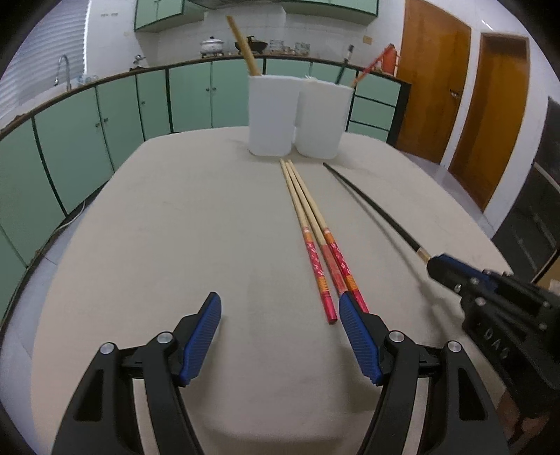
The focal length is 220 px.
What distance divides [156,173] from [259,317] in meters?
0.248

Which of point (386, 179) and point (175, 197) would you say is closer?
point (175, 197)

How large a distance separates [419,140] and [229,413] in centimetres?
272.4

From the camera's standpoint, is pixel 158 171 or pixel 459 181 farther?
pixel 459 181

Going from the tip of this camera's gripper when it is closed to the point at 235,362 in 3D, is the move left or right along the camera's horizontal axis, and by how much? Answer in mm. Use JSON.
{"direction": "left", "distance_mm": 26}

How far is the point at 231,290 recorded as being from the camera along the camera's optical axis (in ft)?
0.471

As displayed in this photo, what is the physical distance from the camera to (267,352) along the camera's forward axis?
0.375 ft

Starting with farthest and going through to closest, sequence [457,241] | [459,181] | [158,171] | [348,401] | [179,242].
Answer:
[459,181] > [158,171] > [457,241] > [179,242] > [348,401]

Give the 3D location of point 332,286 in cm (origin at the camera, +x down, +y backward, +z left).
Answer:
(3.6, -15.2, -3.9)

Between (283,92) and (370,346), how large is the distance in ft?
0.932

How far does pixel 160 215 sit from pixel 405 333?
0.793ft

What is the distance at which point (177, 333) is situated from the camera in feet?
0.258

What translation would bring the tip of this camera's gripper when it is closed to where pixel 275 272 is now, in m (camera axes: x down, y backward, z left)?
(-0.010, -0.027, 0.003)

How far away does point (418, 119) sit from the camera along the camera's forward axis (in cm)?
172.7

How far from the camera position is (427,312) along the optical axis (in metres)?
0.136

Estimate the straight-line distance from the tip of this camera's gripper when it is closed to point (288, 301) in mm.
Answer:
15

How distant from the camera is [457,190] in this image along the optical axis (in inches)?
61.33

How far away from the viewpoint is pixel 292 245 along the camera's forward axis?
0.178 metres

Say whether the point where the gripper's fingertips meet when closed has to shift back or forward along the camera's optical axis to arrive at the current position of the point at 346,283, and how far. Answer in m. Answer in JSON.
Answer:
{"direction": "forward", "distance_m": 0.021}

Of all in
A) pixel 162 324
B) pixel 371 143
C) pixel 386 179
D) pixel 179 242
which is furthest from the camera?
pixel 371 143

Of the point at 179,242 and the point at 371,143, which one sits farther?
the point at 371,143

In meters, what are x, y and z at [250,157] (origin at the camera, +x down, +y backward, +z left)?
(-0.118, -0.298, 0.043)

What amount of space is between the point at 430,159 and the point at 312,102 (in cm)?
262.0

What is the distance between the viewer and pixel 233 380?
0.328 ft

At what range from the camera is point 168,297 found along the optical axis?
5.23 inches

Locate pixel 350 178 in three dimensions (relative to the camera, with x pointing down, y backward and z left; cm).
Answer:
(-8.2, -27.6, -9.8)

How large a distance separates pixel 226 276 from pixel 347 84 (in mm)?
1761
